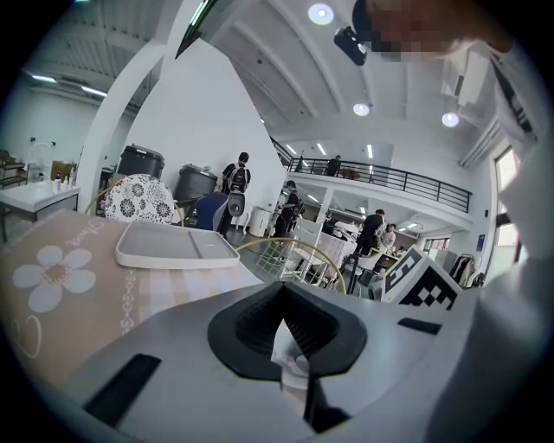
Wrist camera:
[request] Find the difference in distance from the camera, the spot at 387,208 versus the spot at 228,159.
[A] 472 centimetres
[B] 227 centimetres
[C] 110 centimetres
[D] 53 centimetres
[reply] B
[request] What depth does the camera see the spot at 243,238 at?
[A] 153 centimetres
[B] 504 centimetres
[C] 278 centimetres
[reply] C
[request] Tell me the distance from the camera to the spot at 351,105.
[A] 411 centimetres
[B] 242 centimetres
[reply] A
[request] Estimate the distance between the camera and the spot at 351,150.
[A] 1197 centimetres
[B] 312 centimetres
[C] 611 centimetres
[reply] C
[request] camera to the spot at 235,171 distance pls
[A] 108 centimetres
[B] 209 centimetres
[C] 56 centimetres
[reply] B
